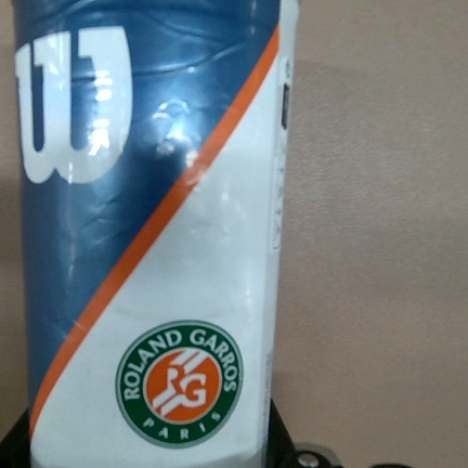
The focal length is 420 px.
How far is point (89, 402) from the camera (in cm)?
9.5
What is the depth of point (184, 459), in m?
0.10
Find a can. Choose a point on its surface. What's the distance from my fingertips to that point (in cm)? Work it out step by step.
Where the fingertips would meet: at (152, 414), depth ≈ 16.4 cm
Can: at (154, 102), depth ≈ 8.3 cm
Forward = object depth - fingertip depth = 8.3 - 16.4 = -8.1 cm
Right of the fingertips ≈ 0.6 cm
Down from the fingertips ≈ -9.1 cm
Straight-line distance = sqrt(forward^2 + right^2 + down^2) = sqrt((-8.1)^2 + 0.6^2 + (-9.1)^2) = 12.2 cm
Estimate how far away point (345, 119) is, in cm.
15.6
